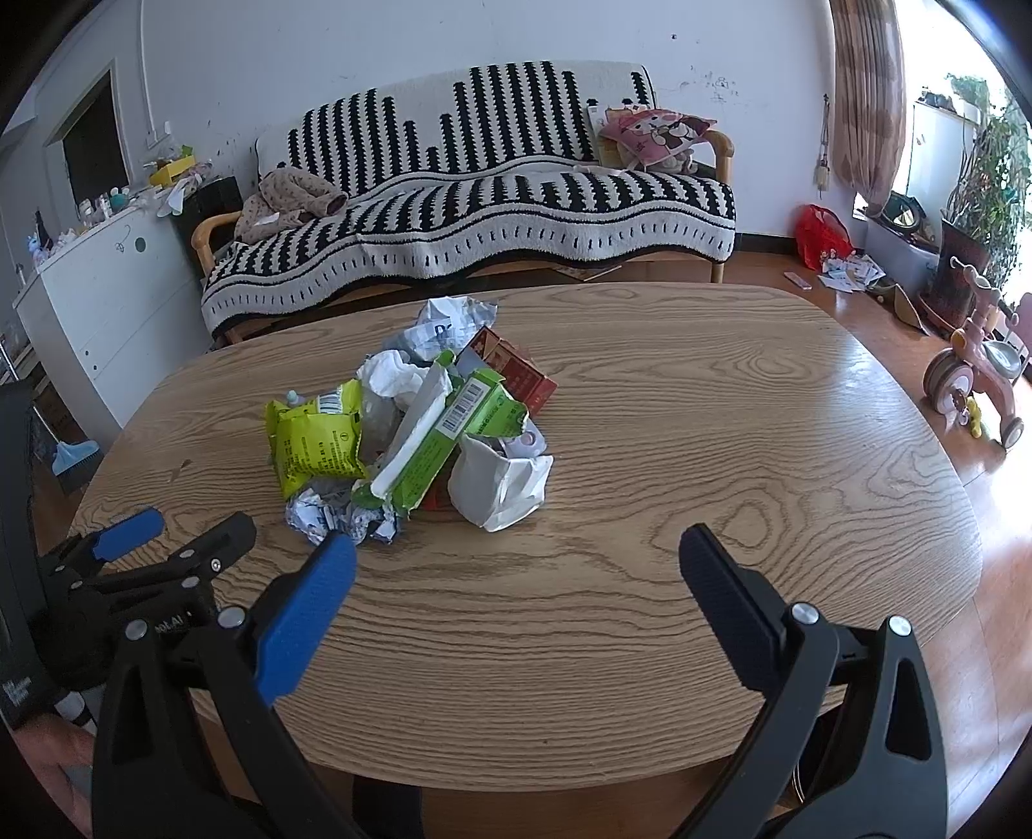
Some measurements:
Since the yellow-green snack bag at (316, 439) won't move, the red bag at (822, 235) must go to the left in the image to meet it.
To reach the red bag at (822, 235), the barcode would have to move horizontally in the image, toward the right.
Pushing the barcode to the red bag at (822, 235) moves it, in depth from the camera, farther
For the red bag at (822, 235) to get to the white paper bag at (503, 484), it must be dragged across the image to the left.
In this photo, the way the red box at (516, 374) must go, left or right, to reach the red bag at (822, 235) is right.
